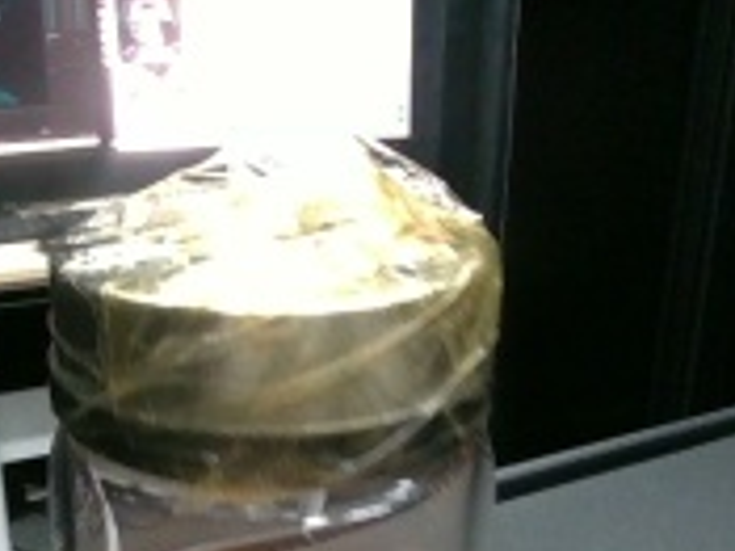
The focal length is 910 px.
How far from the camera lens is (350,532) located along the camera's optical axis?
9.9 centimetres

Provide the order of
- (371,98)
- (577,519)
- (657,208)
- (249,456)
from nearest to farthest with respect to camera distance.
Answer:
(249,456) → (577,519) → (657,208) → (371,98)

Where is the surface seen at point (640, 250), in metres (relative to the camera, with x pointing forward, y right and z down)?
(1.569, 0.431, -0.036)

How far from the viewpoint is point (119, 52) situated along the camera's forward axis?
1.801 meters

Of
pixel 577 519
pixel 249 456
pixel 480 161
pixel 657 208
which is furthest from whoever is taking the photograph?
pixel 480 161

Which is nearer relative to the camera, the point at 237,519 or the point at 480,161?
the point at 237,519

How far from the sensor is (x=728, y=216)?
147.1 centimetres

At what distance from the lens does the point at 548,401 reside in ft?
5.612

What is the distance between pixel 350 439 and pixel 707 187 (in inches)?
57.71

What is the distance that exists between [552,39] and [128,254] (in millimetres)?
1549

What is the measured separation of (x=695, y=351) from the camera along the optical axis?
1.498 meters

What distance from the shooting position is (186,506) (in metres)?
0.095

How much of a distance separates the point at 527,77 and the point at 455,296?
1.562m

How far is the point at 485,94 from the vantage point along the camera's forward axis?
2.404 meters

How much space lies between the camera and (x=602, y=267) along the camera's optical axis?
63.28 inches

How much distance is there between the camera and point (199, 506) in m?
0.095

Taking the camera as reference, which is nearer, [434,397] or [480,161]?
[434,397]

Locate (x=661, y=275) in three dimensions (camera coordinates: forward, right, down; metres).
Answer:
(1.557, 0.461, 0.005)

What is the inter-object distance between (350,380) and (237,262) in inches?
0.72

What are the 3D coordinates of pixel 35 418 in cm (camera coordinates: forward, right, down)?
(173.8, -66.5, 28.5)

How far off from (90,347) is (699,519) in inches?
8.27

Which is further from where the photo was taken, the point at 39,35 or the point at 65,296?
the point at 39,35

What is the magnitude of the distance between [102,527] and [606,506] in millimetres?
191
